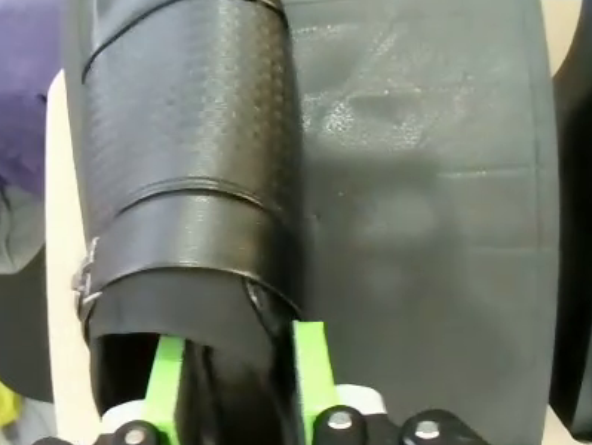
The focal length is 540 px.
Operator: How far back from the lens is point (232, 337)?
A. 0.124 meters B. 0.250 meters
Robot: A
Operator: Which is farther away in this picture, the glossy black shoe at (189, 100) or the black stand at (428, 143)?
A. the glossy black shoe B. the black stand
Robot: B
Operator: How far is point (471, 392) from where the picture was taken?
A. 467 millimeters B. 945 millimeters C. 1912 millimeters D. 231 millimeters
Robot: D
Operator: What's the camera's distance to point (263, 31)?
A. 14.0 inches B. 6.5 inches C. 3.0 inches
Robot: B
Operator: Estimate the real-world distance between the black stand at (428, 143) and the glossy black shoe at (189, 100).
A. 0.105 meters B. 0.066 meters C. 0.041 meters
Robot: A
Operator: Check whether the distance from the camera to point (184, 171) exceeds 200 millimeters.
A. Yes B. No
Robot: B
